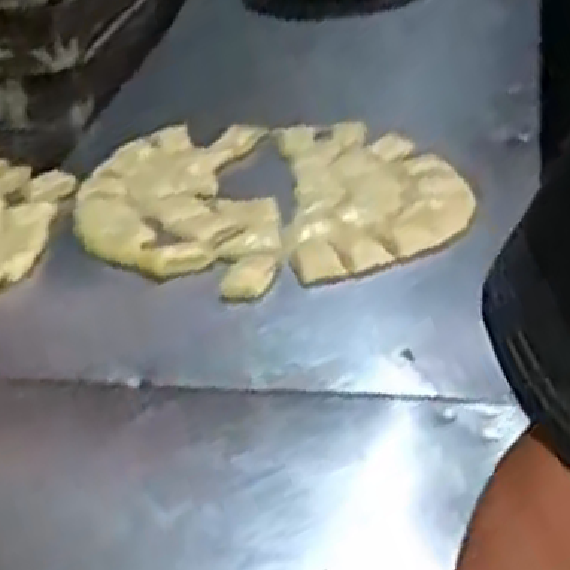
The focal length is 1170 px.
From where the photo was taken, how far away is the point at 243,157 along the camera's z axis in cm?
105.4

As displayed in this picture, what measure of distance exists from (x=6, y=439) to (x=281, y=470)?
18.6 centimetres

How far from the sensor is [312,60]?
56.78 inches

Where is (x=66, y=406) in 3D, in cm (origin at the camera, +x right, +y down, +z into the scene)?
(-14.9, 8.3, 78.6)

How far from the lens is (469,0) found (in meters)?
1.474

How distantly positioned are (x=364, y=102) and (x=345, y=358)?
695 mm

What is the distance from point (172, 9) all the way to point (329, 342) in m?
0.688

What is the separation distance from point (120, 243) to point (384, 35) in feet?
2.018

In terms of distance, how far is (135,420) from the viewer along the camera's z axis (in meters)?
0.767

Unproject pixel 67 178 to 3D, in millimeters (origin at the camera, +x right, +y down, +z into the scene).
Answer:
(-191, -94, 1028)

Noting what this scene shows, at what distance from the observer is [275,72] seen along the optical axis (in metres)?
1.475

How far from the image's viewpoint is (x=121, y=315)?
0.865 meters

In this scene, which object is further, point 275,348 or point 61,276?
point 61,276

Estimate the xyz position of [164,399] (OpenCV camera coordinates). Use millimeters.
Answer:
(-81, 77, 784)

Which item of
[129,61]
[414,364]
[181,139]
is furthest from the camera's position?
[129,61]

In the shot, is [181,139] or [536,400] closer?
[536,400]

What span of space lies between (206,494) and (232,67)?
2.866 ft

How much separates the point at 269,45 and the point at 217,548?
36.97 inches

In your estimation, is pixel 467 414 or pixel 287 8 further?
pixel 287 8

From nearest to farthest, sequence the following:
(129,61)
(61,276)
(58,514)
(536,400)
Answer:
1. (536,400)
2. (58,514)
3. (61,276)
4. (129,61)

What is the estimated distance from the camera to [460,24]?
4.828 ft

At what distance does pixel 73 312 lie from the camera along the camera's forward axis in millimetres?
872

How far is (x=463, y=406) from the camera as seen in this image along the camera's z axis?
752 mm
